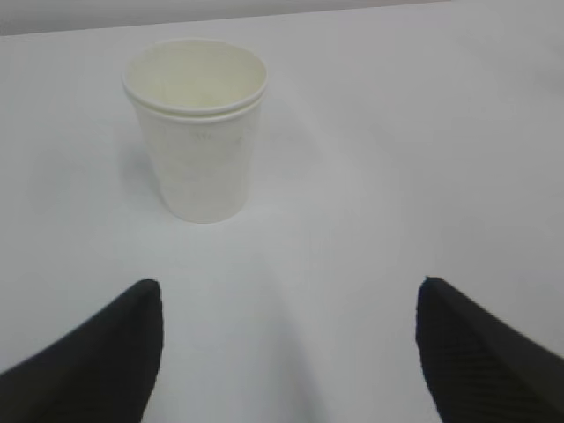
**In image terms, is the white paper cup at <198, 133> left of the end effector?
Options: No | Yes**
Yes

**Along the gripper's axis, how far is the white paper cup at <198, 133> ahead of the jaws?
Options: 6.9cm | 4.9cm | 9.8cm | 14.0cm**
9.8cm

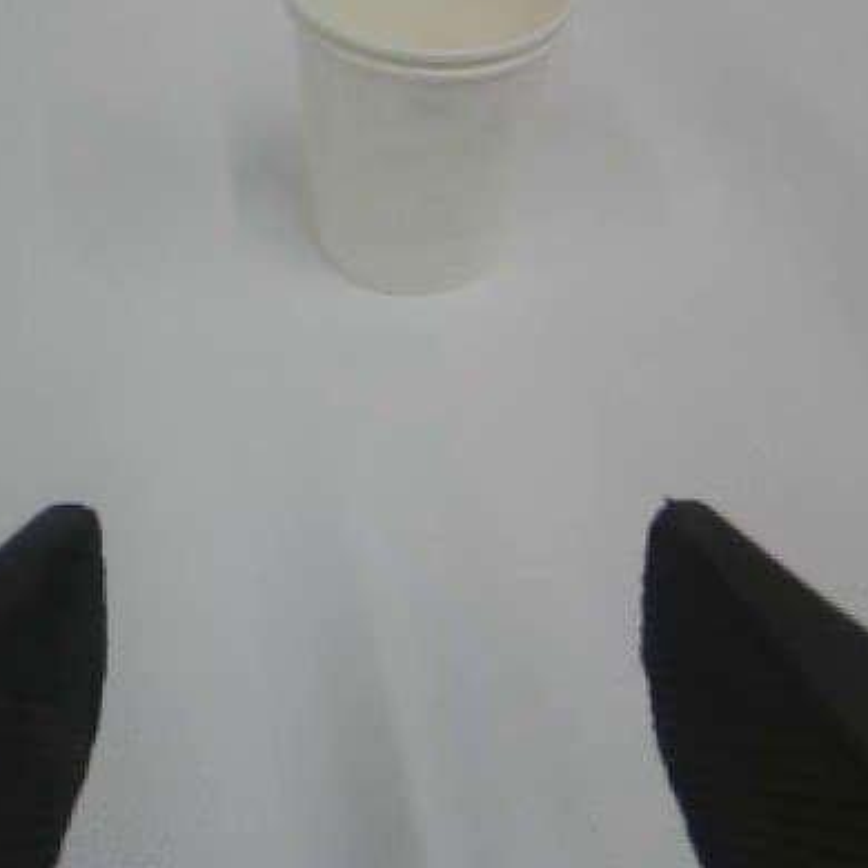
**In image terms, is the paper cup at <423, 96> left of the end effector?
Options: No | Yes**
No

**Along the gripper's axis, how far is the paper cup at <423, 96> ahead of the jaws?
Options: 21.9cm | 15.1cm | 10.4cm**
15.1cm

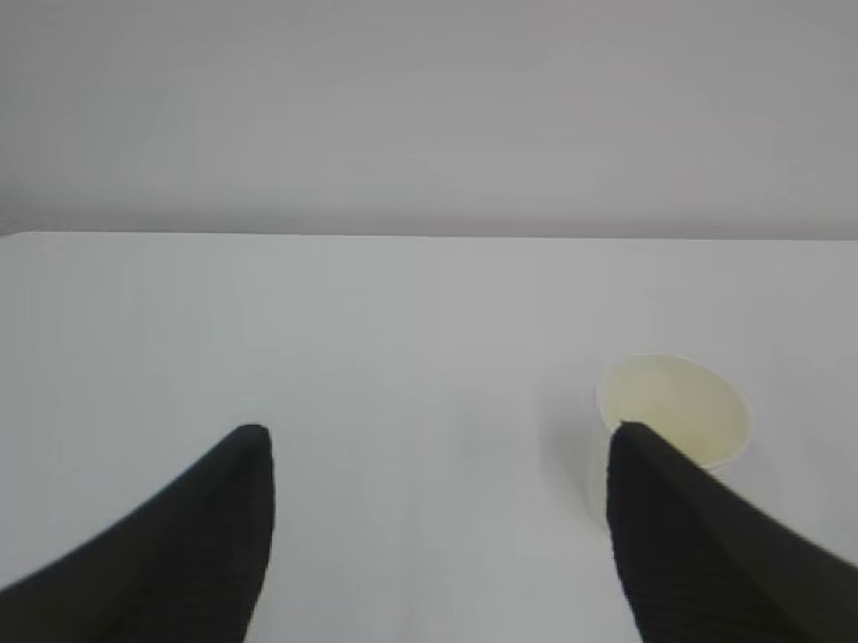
**In image terms, is the cup left of the end effector?
Options: Yes | No**
No

**Along the gripper's axis, how far is the cup ahead of the jaws?
Options: 20.2cm | 31.4cm | 13.0cm**
20.2cm

